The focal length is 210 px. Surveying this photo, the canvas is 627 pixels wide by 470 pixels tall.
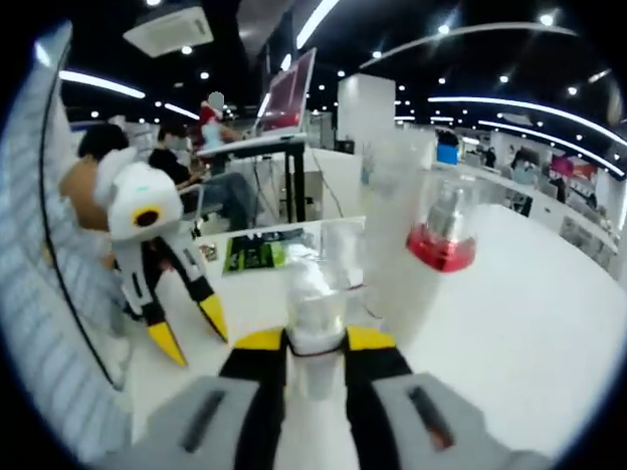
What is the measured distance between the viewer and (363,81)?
10.915ft

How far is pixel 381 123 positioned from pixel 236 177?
11.376 feet

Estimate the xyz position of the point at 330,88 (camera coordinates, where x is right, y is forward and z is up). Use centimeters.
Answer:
(40.9, 439.2, 371.0)

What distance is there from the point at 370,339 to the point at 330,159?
6.352 ft

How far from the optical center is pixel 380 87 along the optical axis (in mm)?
3375

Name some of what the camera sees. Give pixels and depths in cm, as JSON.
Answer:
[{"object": "green packet", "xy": [257, 251], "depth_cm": 34.0}]

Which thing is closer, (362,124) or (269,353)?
(269,353)

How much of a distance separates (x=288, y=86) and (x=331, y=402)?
2.244 ft

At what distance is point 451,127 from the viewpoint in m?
4.10

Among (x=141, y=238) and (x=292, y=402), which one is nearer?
(x=292, y=402)

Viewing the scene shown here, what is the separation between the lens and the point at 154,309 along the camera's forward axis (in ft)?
0.47

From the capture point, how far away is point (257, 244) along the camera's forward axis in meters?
0.36

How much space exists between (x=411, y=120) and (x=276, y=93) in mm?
5293

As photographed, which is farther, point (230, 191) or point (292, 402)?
point (230, 191)

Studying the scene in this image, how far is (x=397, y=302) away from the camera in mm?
122

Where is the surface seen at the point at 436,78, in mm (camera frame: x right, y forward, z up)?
(2613, 2969, 3349)

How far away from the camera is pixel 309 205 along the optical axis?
6.698ft

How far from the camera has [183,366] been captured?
14.4 cm
